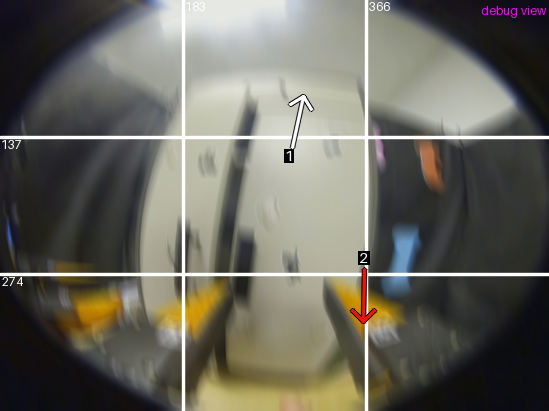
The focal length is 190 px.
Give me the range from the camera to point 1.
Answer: approx. 38.3 centimeters
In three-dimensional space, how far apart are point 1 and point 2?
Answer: approx. 49.4 centimeters
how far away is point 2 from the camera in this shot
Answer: approx. 7.7 centimeters
